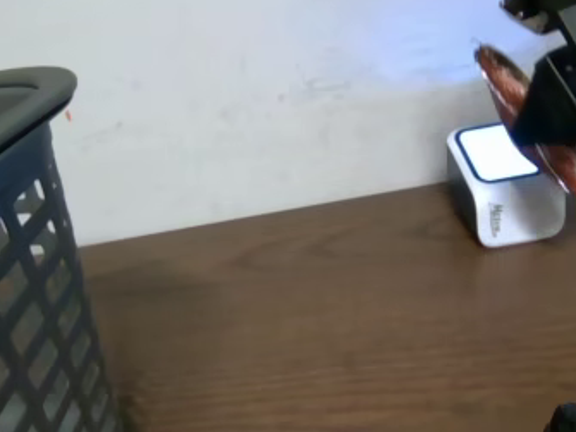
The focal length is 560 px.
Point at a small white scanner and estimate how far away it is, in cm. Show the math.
Location: (508, 198)
Endpoints: (449, 137), (542, 239)
Size in the image = sqrt((542 - 449)**2 + (239 - 137)**2) = 138 px
Real size ~ 13.9 cm
Depth = focal length * real size / size in the image = 560 * 13.9 / 138 = 56.4 cm
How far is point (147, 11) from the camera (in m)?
0.584
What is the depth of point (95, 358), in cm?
33.1
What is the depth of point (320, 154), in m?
0.669
